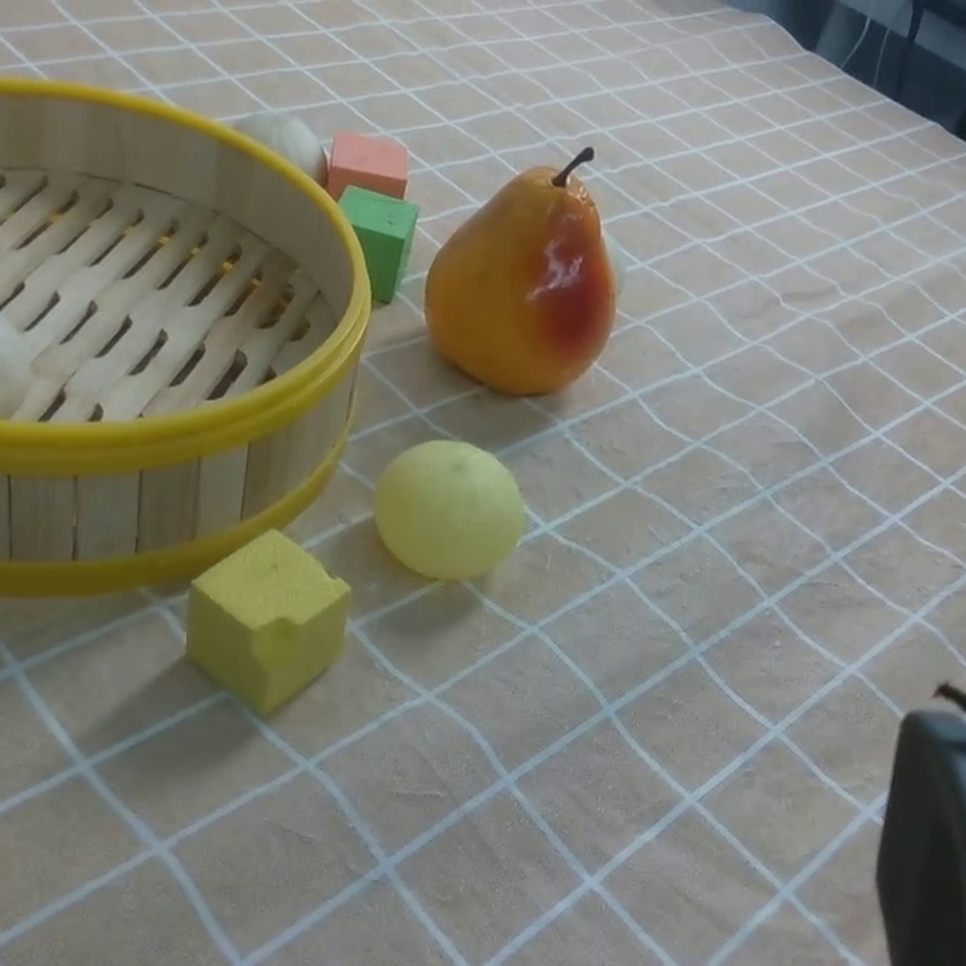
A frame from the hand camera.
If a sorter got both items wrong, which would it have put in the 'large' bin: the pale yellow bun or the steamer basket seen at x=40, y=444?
the pale yellow bun
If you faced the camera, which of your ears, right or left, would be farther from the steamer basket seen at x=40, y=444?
left
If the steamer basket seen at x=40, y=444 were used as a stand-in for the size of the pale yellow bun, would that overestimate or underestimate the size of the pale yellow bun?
overestimate
